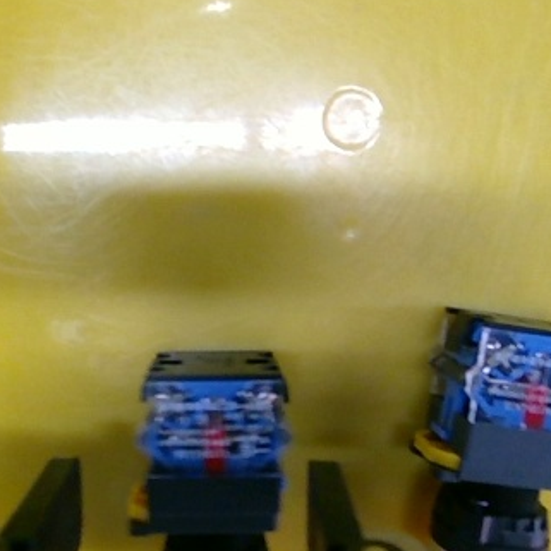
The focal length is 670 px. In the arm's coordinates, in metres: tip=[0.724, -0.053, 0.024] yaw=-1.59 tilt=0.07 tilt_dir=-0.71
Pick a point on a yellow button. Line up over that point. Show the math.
Yellow button: pixel (213, 435)
Where the gripper would land: (197, 496)
Offset right in the picture ≈ 0.005 m
Offset up in the picture ≈ 0.017 m
Picture right, in the arm's axes = (cos(yaw), sin(yaw)) = (cos(-1.59), sin(-1.59)) = (-0.019, -1.000)
Picture up, in the arm's axes = (-sin(yaw), cos(yaw)) = (1.000, -0.019)
Move = offset right * picture right + offset up * picture up = 0.005 * (-0.019, -1.000) + 0.017 * (1.000, -0.019) = (0.017, -0.005) m
New position = tip + move = (0.724, -0.053) + (0.017, -0.005) = (0.741, -0.058) m
Length of the move = sqrt(0.017^2 + (-0.005)^2) = 0.018 m
Lined up already (within 0.02 m)? 0.018 < 0.02, so yes
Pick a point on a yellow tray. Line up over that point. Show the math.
Yellow tray: pixel (289, 98)
Where the gripper would land: (197, 496)
Offset right in the picture ≈ 0.026 m
Offset up in the picture ≈ 0.100 m
Picture right, in the arm's axes = (cos(yaw), sin(yaw)) = (cos(-1.59), sin(-1.59)) = (-0.019, -1.000)
Picture up, in the arm's axes = (-sin(yaw), cos(yaw)) = (1.000, -0.019)
Move = offset right * picture right + offset up * picture up = 0.026 * (-0.019, -1.000) + 0.100 * (1.000, -0.019) = (0.100, -0.028) m
New position = tip + move = (0.724, -0.053) + (0.100, -0.028) = (0.824, -0.081) m
Length of the move = sqrt(0.100^2 + (-0.028)^2) = 0.104 m
Lined up already (within 0.02 m)? 0.104 >= 0.02, so no
